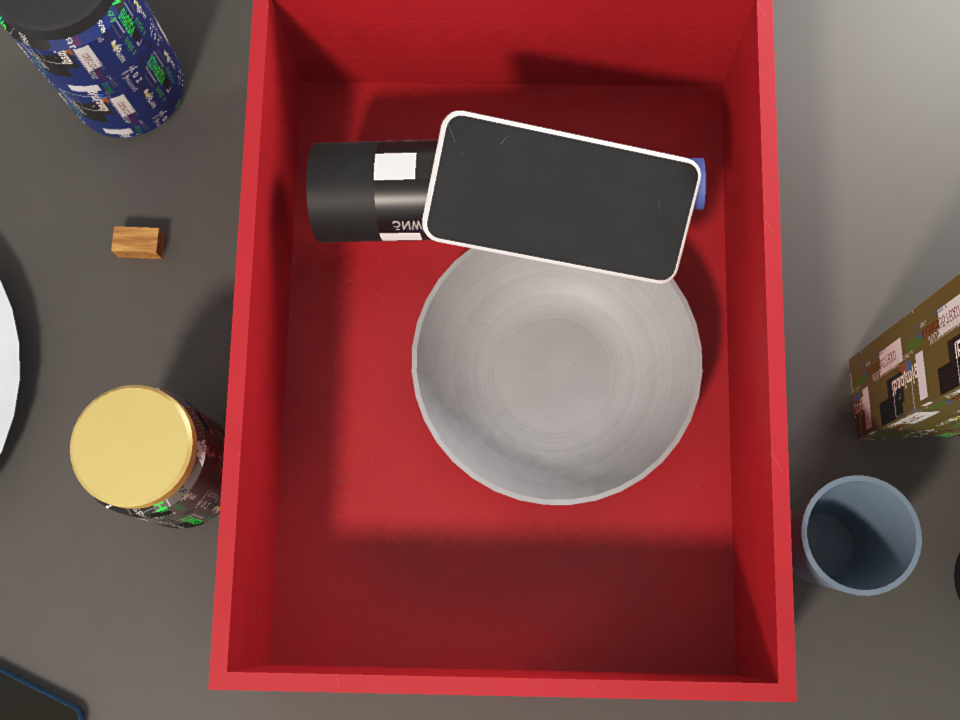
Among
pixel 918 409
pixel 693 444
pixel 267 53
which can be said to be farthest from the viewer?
pixel 693 444

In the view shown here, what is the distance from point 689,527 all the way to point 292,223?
320mm

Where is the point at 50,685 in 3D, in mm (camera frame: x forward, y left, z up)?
(741, 262, -199)

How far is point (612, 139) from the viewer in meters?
0.81

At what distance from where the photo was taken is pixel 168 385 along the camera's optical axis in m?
0.78

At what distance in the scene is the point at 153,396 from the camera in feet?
2.16

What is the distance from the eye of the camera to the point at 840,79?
816mm

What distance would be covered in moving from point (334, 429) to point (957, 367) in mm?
372

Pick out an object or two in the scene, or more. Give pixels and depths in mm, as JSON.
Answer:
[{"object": "block", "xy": [138, 242], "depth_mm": 786}, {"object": "cup", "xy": [856, 537], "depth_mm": 739}]

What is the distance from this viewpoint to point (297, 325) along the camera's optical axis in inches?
30.85

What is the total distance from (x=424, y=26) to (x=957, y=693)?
20.31 inches

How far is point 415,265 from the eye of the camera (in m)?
0.79

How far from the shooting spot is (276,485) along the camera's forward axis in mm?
751

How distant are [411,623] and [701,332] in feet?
0.85

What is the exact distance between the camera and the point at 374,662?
0.74m

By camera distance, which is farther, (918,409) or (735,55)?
(735,55)

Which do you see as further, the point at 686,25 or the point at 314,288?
the point at 314,288

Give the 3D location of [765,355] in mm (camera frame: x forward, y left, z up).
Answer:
(661, -155, 2)
